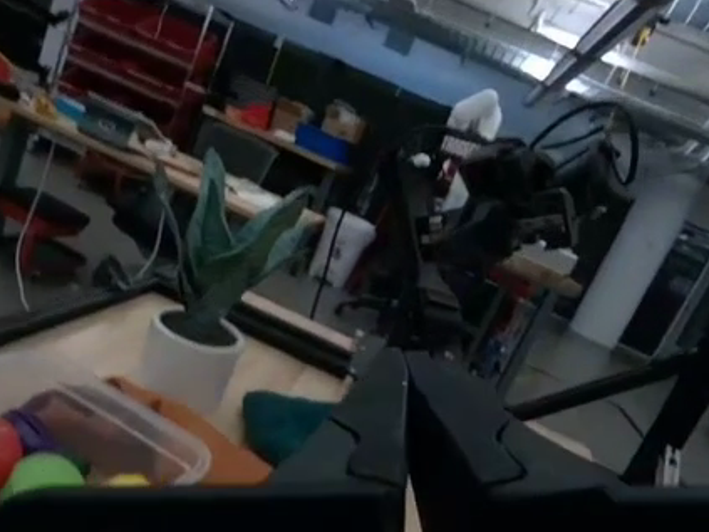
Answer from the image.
Operator: In terms of distance to the camera, which is greater: point x=262, y=195 or point x=71, y=131?
Robot: point x=262, y=195
Operator: How far back from the lens is point x=547, y=193 in feet?
Robot: 1.7
Operator: which one closer to camera, point x=138, y=479 or point x=495, y=64?
Robot: point x=138, y=479
Operator: What is the distance between the camera and point x=123, y=401 in feet?
Robot: 1.3
